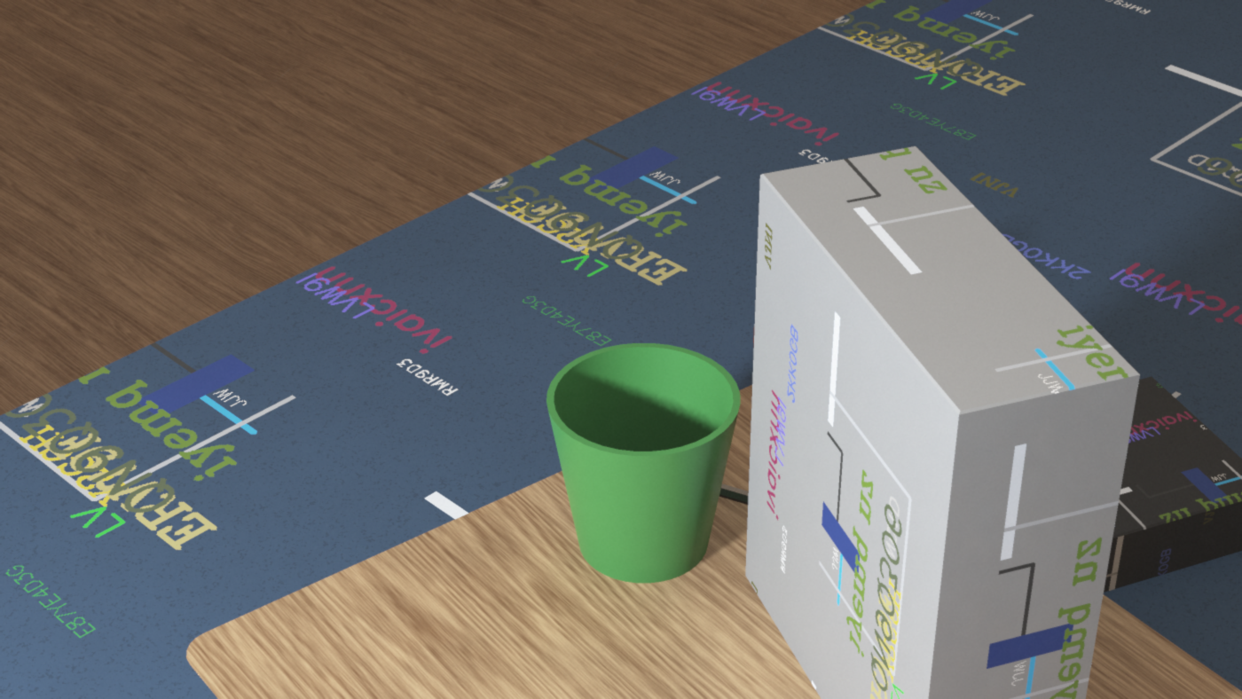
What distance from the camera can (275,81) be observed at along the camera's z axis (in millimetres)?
2738

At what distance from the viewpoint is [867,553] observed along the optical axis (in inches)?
28.26

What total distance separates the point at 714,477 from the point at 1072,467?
8.16 inches

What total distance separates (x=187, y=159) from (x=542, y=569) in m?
1.806

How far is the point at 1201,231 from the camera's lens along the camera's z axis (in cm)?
108.6

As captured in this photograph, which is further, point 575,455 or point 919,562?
point 575,455

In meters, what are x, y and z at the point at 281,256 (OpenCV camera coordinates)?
(-0.395, -0.108, 2.365)

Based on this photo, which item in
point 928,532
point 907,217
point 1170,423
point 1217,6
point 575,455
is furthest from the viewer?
point 1217,6

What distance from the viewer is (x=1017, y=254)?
69.8 cm

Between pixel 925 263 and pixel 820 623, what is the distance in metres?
0.161

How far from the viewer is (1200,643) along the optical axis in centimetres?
82.1

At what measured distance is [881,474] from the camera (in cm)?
69.1

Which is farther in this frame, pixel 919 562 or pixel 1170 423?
pixel 1170 423

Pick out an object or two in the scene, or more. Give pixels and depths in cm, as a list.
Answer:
- box (925, 443): 65.1 cm

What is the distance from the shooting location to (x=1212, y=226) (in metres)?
1.091

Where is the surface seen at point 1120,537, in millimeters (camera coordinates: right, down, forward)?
(204, 77, 830)

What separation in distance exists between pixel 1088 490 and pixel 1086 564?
0.033m

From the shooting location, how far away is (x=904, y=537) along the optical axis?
683 millimetres
